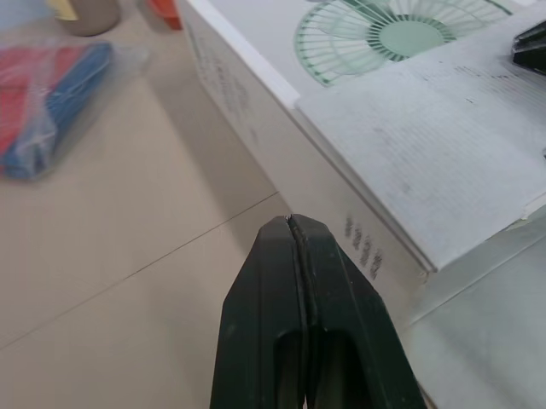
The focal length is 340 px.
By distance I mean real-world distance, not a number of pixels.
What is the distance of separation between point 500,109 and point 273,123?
10.1cm

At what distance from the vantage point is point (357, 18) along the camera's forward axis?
0.184 m

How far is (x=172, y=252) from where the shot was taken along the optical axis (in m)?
0.220

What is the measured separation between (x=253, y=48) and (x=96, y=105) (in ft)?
0.687

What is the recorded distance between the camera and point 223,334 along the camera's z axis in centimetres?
6.0

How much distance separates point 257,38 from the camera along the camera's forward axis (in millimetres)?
182

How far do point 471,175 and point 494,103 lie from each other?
0.044 metres

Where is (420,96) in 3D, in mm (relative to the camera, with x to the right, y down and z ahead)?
(63, -47, 145)

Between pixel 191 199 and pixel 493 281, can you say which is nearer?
pixel 493 281

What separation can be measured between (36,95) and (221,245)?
0.215 meters

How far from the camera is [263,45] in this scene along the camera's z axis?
177mm

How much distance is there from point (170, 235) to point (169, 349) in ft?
0.245

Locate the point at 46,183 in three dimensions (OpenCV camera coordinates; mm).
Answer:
(-182, -18, 268)

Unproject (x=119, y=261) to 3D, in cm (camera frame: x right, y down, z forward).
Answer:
(-10.2, 3.7, 22.1)

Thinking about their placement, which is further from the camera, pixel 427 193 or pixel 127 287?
pixel 127 287

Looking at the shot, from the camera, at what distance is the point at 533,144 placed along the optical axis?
0.125 m

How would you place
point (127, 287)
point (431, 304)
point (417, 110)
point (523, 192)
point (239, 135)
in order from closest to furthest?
point (523, 192) → point (417, 110) → point (431, 304) → point (127, 287) → point (239, 135)

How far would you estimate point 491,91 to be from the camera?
5.63 inches

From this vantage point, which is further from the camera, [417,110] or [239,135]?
[239,135]

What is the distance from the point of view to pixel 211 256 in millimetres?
215

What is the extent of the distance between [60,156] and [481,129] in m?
0.303

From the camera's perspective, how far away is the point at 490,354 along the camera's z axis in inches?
6.39

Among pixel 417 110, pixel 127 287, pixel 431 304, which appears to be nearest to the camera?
pixel 417 110
